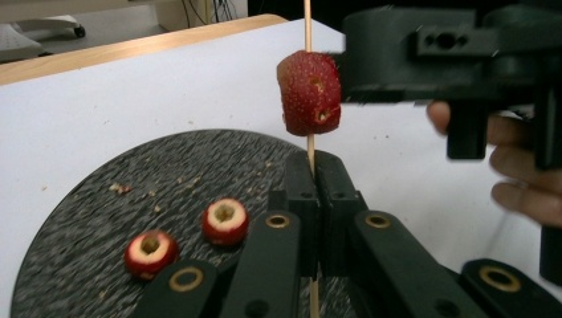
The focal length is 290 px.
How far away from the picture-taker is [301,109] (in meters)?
0.084

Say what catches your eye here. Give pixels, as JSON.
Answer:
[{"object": "thin wooden skewer", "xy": [306, 25]}]

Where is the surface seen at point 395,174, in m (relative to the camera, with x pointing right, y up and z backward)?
(0.109, -0.014, -0.274)

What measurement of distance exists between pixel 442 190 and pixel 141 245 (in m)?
0.252

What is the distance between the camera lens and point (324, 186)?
0.257 feet

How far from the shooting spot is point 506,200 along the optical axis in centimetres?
13.6

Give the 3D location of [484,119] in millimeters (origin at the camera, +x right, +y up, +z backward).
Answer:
(97, 19, -137)

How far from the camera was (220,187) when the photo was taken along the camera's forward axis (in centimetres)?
22.7

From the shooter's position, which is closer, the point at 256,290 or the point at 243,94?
the point at 256,290

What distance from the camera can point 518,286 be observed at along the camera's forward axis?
2.10 inches

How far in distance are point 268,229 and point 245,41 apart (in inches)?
16.90

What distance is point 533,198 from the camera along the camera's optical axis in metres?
0.122

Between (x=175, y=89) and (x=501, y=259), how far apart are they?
35.0 cm

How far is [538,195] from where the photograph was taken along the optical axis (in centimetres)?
12.1

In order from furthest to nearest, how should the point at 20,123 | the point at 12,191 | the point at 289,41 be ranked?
1. the point at 289,41
2. the point at 20,123
3. the point at 12,191

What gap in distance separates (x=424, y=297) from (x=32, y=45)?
71.00 inches

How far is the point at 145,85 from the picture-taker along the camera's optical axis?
1.084 ft

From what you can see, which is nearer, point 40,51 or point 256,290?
point 256,290
